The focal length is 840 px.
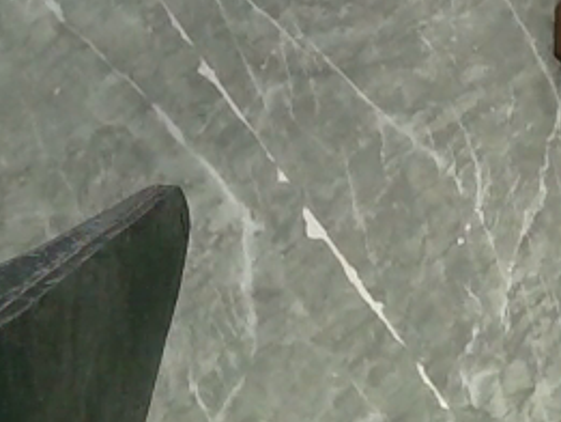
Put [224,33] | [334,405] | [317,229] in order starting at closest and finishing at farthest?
1. [334,405]
2. [317,229]
3. [224,33]

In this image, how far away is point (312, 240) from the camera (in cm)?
51.2

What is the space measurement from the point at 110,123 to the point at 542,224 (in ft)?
0.905

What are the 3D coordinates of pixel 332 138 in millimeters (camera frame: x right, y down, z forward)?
(33, -46, 536)

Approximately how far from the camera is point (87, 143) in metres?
0.518

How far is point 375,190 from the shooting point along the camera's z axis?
0.527 meters

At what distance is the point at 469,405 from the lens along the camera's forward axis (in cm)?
48.9

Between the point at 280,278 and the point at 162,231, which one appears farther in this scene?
the point at 280,278

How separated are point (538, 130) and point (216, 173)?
21.6 centimetres

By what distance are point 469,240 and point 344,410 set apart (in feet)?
0.419

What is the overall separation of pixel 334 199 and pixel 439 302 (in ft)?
0.293

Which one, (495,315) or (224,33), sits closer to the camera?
(495,315)

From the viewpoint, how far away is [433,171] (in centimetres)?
53.5

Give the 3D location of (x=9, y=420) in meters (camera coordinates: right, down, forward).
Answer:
(-0.028, 0.022, 0.097)

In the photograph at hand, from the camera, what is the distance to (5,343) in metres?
0.095

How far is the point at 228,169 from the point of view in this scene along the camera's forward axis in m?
0.522

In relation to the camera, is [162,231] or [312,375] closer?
[162,231]

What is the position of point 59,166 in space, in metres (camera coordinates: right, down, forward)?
(-0.125, -0.027, 0.512)

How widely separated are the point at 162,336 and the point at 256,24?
0.433 metres

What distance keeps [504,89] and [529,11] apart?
2.82 inches

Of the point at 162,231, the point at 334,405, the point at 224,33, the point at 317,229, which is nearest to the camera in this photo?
the point at 162,231

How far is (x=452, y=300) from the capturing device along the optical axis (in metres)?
0.508

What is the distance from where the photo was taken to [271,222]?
1.684ft
